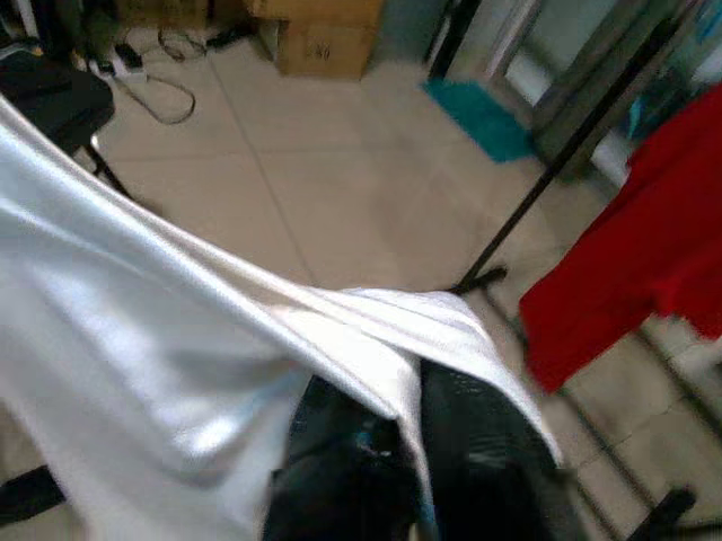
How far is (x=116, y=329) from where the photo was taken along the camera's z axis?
3.51 inches

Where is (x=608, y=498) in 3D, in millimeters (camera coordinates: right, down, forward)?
(515, 476, 918)

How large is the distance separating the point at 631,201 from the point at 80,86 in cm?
103.2

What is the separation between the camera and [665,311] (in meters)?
0.68

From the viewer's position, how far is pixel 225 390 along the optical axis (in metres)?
0.09

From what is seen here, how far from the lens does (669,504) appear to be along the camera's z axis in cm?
93.7

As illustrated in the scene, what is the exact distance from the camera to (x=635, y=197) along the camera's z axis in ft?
2.62

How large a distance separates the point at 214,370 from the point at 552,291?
953 mm

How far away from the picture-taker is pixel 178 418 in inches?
3.64

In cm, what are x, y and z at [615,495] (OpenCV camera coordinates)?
(53.4, 47.4, 92.7)

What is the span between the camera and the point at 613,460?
0.97m

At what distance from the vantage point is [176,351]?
87mm

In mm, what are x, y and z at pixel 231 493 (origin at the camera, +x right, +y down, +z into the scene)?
(-28, 50, 99)

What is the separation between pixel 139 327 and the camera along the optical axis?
0.09 m
